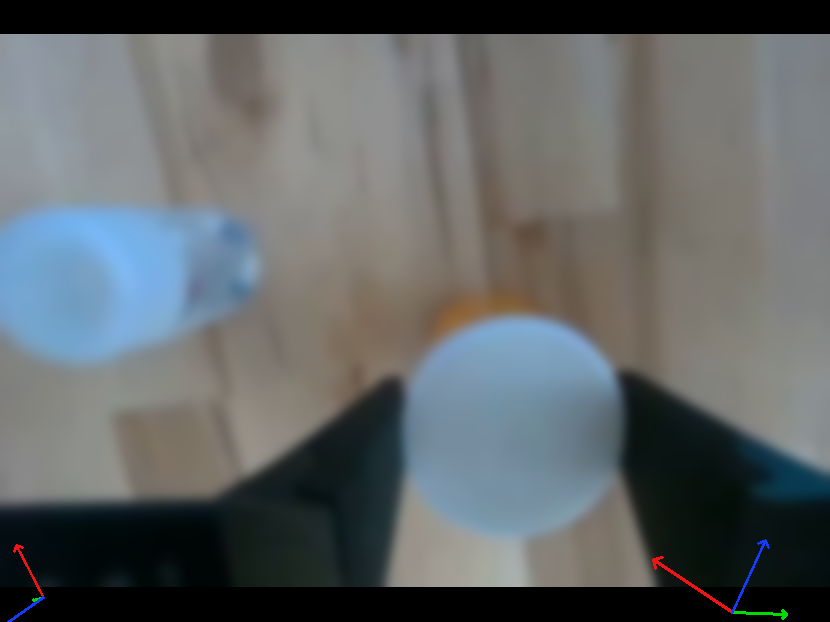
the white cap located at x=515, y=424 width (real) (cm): 4.1
